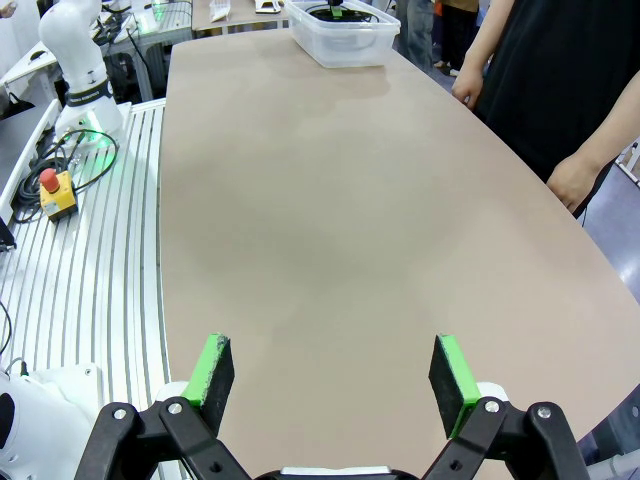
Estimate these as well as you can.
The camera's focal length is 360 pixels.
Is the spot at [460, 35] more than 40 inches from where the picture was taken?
Yes
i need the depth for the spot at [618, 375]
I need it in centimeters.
Around 31.1 centimeters
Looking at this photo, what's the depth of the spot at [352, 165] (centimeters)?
Around 52.4 centimeters
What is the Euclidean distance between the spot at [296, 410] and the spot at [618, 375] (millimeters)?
Around 384 millimeters
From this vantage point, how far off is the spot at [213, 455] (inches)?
Around 2.8 inches
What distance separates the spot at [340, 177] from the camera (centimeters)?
Around 50.5 centimeters
